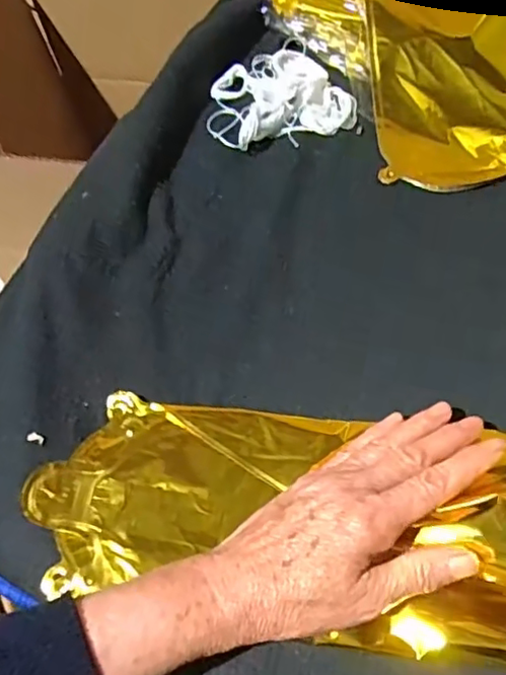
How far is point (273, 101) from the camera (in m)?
0.512
